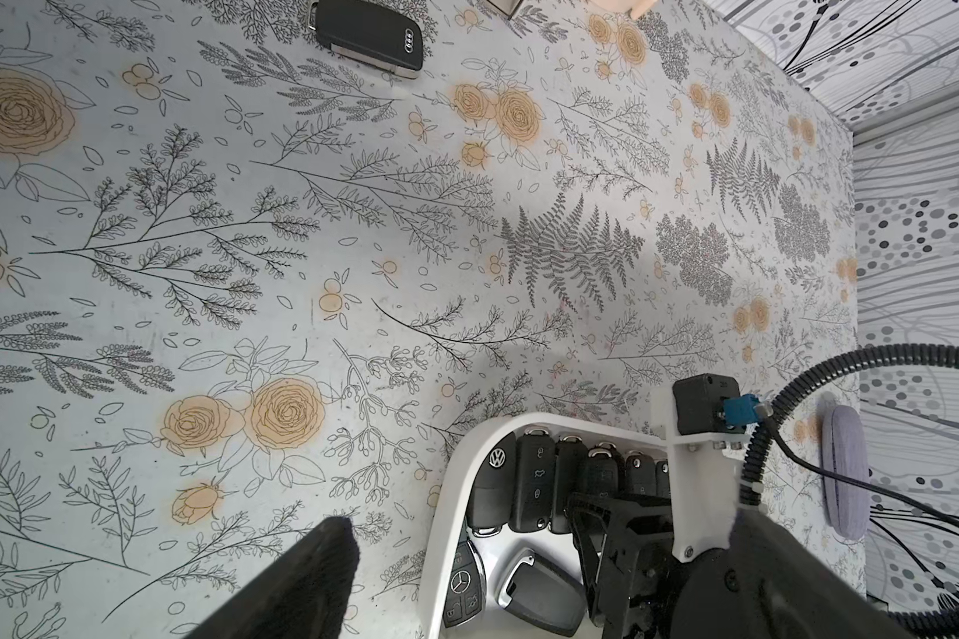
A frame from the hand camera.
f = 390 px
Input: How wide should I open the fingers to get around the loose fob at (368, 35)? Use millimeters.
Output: Roughly 37 mm
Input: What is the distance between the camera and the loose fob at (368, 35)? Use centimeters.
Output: Roughly 25.5 cm
